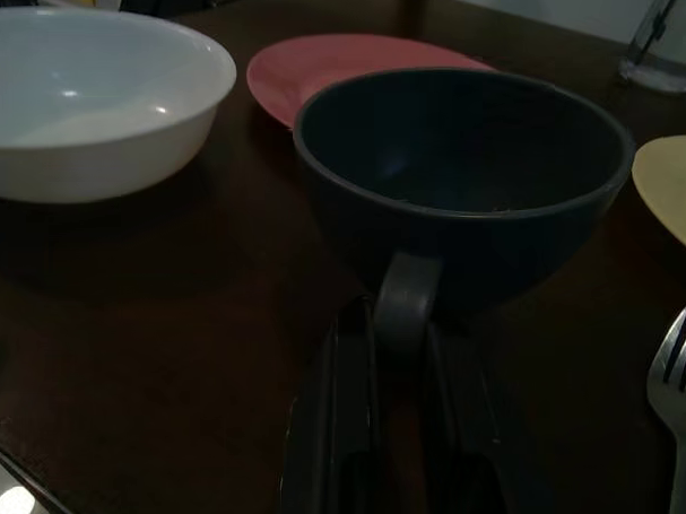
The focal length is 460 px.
Operator: What distance separates the spot at column 602, row 95 from the camera in millimeters? Number only.
Robot: 417
Operator: Does the camera see the spot at column 180, row 366 from a shorter distance than the spot at column 114, row 35?
Robot: yes
Operator: depth from camera for the spot at column 669, row 28
(Unit: millimeters) Number only.
Robot: 418
Operator: Tell me the distance between the camera and the spot at column 624, row 72. (Unit: millimeters) Number only.
Robot: 463
